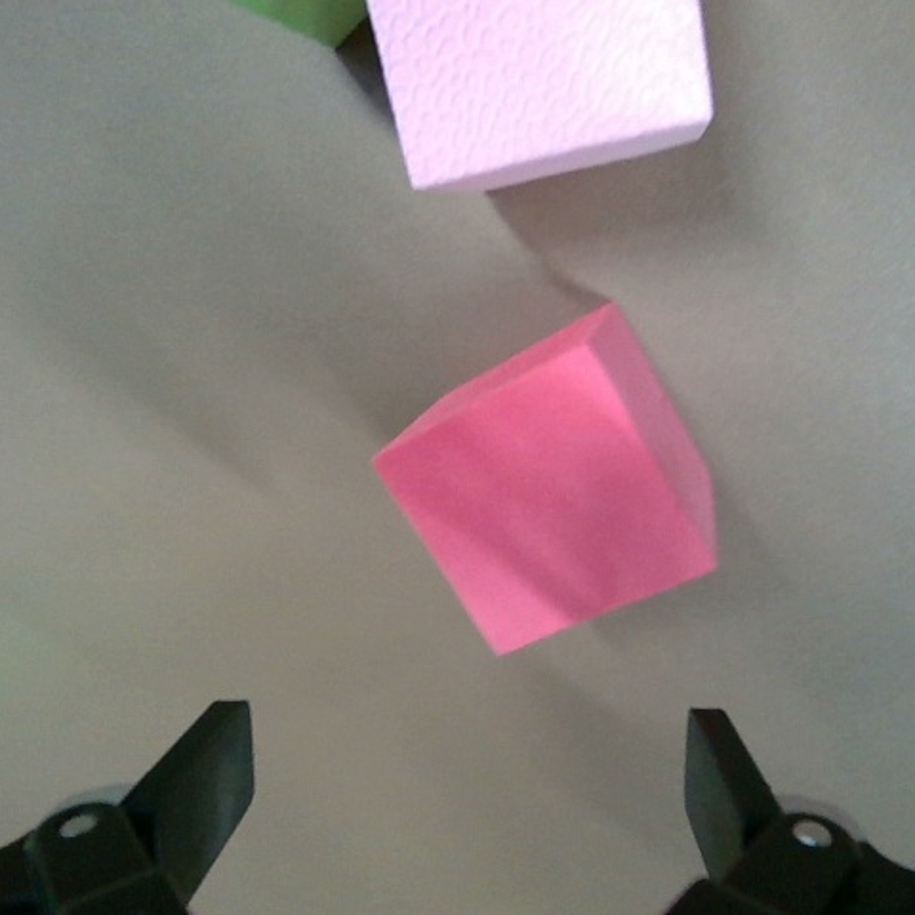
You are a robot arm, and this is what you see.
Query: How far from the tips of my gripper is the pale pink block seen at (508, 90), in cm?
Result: 13.6
